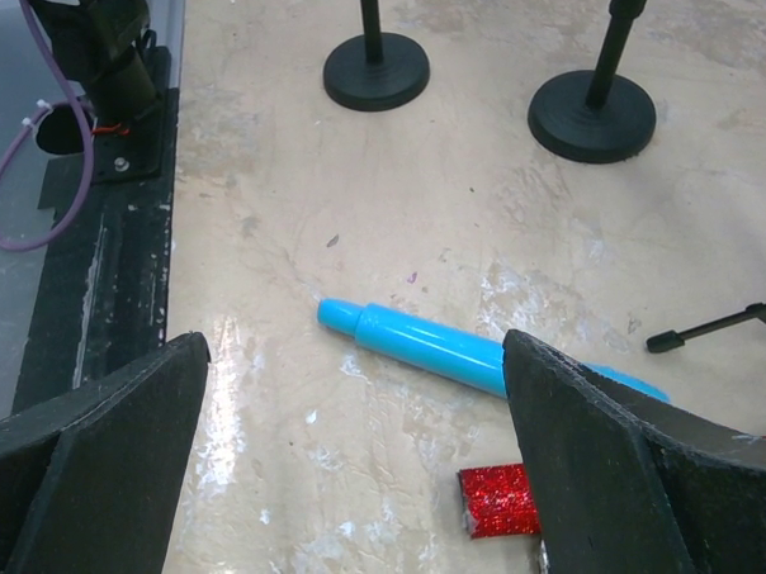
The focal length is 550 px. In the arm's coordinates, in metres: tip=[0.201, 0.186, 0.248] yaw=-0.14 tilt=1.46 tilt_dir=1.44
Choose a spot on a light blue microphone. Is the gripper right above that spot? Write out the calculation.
Light blue microphone: pixel (452, 352)
Where the gripper would land: (391, 548)
Offset right in the image ≈ 0.047 m
Offset up in the image ≈ 0.110 m
Image right, in the arm's axes = (cos(yaw), sin(yaw)) = (cos(-0.14), sin(-0.14)) = (0.990, -0.140)
Image up, in the arm's axes = (-sin(yaw), cos(yaw)) = (0.140, 0.990)
Move = offset right × image right + offset up × image up = 0.047 × (0.990, -0.140) + 0.110 × (0.140, 0.990) = (0.062, 0.102) m
New position = tip + move = (0.201, 0.186) + (0.062, 0.102) = (0.263, 0.288) m
Distance to move = √(0.062² + 0.102²) = 0.119 m
Lined up (within 0.02 m)? 0.119 ≥ 0.02, so no
